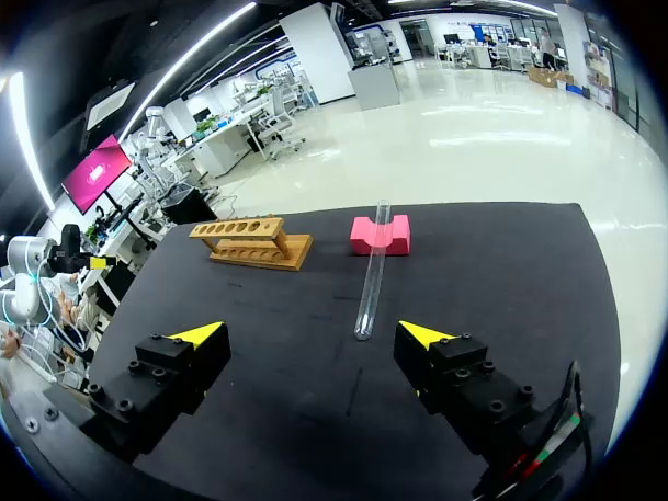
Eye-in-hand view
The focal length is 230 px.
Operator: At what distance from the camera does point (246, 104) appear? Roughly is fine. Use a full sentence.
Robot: The camera sees point (246, 104) at a depth of 369 cm.
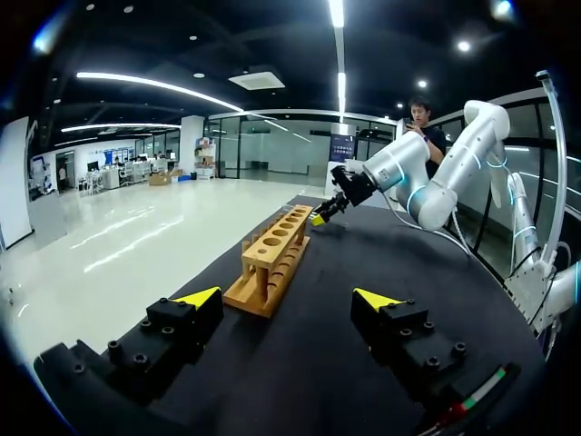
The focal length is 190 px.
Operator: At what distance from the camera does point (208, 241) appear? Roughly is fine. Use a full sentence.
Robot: The camera sees point (208, 241) at a depth of 221 cm.
